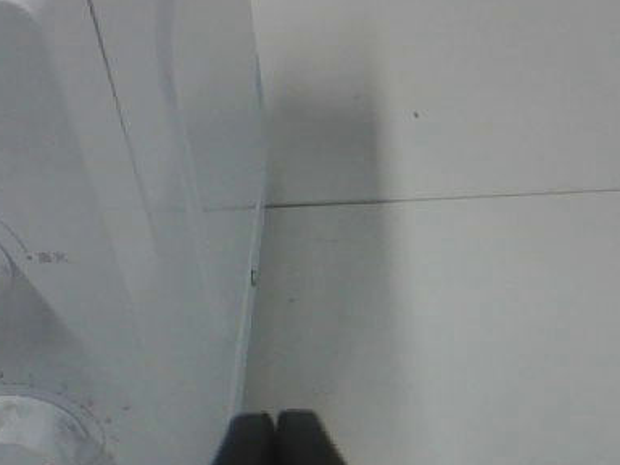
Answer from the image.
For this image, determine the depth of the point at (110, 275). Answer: Roughly 20.7cm from the viewpoint.
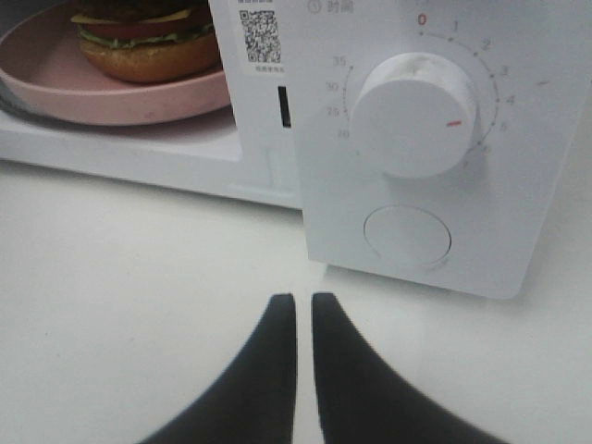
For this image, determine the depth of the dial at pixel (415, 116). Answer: Roughly 13.5cm from the viewpoint.
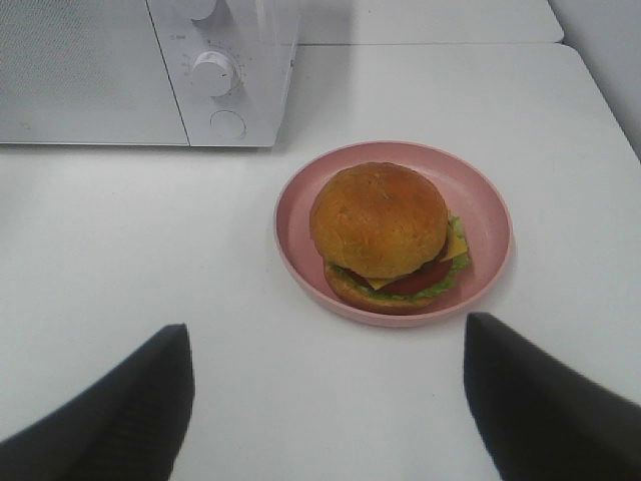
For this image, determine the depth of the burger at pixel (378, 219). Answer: Roughly 35.1cm from the viewpoint.
